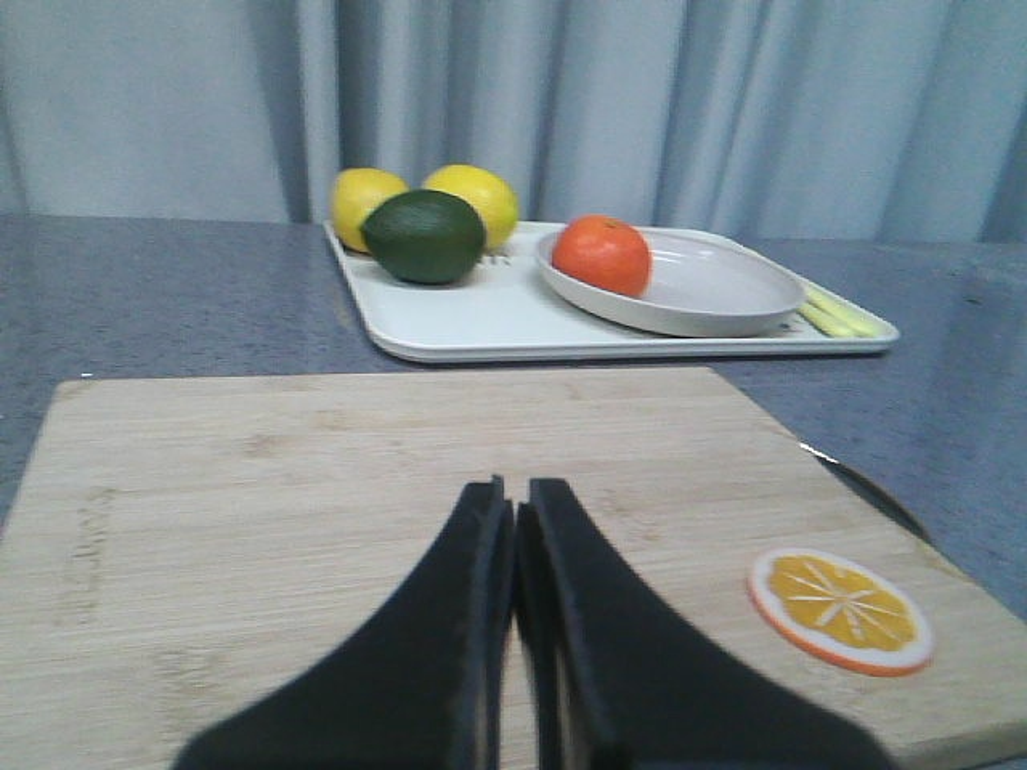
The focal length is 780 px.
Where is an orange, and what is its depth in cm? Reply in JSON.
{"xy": [597, 249], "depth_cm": 53.0}
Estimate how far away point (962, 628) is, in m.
0.271
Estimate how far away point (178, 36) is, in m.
0.584
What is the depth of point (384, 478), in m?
0.309
